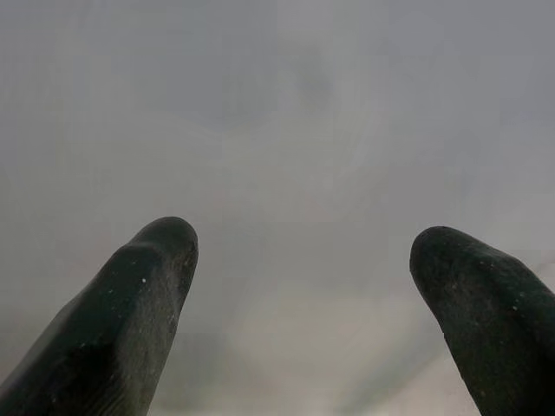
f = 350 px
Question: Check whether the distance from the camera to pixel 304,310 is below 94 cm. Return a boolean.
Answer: True

